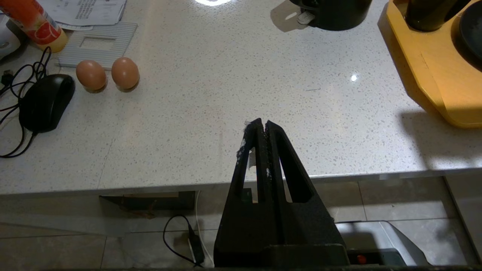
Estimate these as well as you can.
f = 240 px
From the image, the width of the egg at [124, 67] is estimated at 45 mm.
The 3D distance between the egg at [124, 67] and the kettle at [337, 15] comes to 398 mm.
